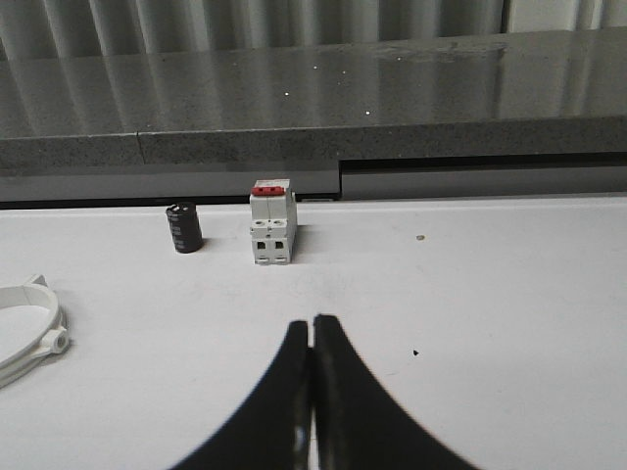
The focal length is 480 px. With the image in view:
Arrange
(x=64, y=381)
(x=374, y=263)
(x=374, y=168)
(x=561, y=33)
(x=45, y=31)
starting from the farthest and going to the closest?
(x=45, y=31)
(x=561, y=33)
(x=374, y=168)
(x=374, y=263)
(x=64, y=381)

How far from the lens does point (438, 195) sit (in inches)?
22.67

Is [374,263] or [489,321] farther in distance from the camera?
[374,263]

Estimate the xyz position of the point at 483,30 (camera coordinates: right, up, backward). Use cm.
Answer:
(36.4, 40.6, -102.4)

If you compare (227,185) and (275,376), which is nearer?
(275,376)

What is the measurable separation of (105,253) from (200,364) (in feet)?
0.712

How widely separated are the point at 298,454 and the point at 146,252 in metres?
0.477

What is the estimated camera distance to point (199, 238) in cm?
50.6

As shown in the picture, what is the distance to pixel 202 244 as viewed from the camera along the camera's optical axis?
51.3cm

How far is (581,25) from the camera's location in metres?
1.022

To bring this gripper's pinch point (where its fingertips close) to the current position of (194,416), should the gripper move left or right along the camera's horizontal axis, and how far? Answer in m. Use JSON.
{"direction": "left", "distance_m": 0.079}

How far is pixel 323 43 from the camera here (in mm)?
1066

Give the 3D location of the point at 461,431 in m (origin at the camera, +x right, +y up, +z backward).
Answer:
(0.092, -0.126, -0.294)

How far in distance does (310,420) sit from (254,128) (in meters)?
0.493

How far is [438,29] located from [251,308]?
83.3cm

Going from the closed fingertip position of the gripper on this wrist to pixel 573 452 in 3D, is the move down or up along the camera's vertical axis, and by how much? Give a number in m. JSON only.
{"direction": "down", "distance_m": 0.098}

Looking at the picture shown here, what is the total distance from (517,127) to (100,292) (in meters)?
0.452

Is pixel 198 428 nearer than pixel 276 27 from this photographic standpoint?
Yes

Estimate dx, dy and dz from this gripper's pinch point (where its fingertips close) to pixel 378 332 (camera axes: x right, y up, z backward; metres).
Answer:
(0.050, -0.053, -0.260)

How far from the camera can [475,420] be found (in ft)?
0.986

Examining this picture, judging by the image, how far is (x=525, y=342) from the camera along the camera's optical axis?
1.169ft

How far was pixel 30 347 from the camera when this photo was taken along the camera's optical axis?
1.197 feet

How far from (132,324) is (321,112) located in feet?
1.079

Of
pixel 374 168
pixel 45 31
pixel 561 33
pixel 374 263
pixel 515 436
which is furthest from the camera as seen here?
pixel 45 31

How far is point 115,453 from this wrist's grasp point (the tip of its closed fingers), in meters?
0.245

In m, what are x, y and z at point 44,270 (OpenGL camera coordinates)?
(-0.269, -0.048, -0.492)

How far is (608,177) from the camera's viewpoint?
21.48 inches
